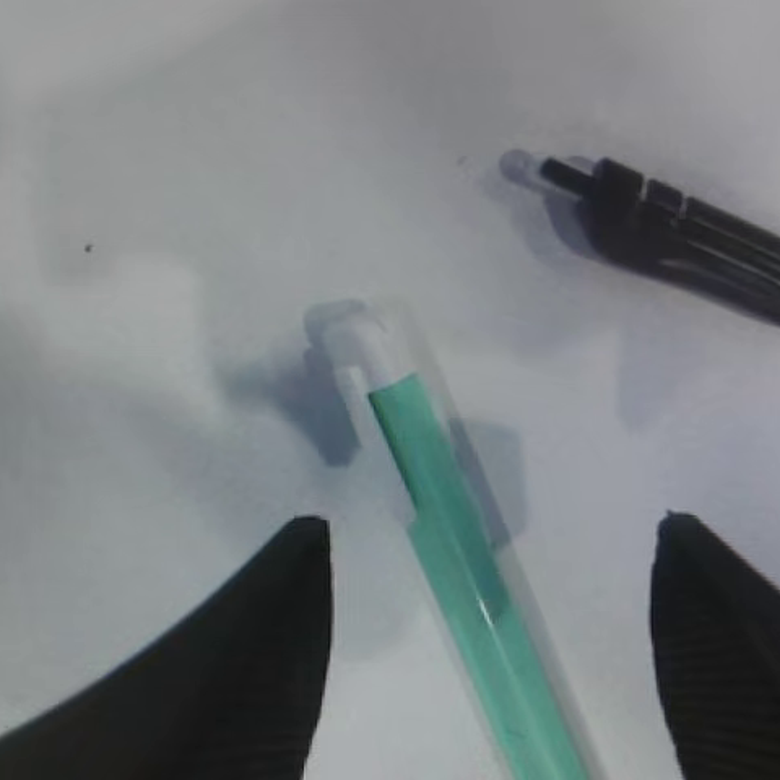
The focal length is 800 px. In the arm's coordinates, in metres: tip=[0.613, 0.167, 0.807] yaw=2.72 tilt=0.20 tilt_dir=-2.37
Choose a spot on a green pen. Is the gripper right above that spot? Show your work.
Green pen: pixel (449, 537)
Spot straight below the gripper: (481, 518)
Offset right in the image: about -0.006 m
Offset up in the image: about -0.003 m
Image right, in the arm's axes = (cos(yaw), sin(yaw)) = (cos(2.72), sin(2.72)) = (-0.912, 0.409)
Image up, in the arm's axes = (-sin(yaw), cos(yaw)) = (-0.409, -0.912)
Move = offset right * image right + offset up * image up = -0.006 * (-0.912, 0.409) + (-0.003) * (-0.409, -0.912) = (0.007, 0.000) m
Goal = tip + move = (0.613, 0.167) + (0.007, 0.000) = (0.620, 0.167) m
Length of the move = sqrt(0.007^2 + 0.000^2) = 0.007 m
Lined up (within 0.02 m)? 0.007 < 0.02, so yes
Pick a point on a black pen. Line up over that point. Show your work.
Black pen: pixel (644, 226)
Spot straight below the gripper: (481, 518)
Offset right in the image: about 0.028 m
Offset up in the image: about 0.051 m
Image right, in the arm's axes = (cos(yaw), sin(yaw)) = (cos(2.72), sin(2.72)) = (-0.912, 0.409)
Image up, in the arm's axes = (-sin(yaw), cos(yaw)) = (-0.409, -0.912)
Move = offset right * image right + offset up * image up = 0.028 * (-0.912, 0.409) + 0.051 * (-0.409, -0.912) = (-0.046, -0.035) m
Goal = tip + move = (0.613, 0.167) + (-0.046, -0.035) = (0.567, 0.132) m
Length of the move = sqrt((-0.046)^2 + (-0.035)^2) = 0.058 m
Lined up before moving (within 0.02 m)? 0.058 >= 0.02, so no
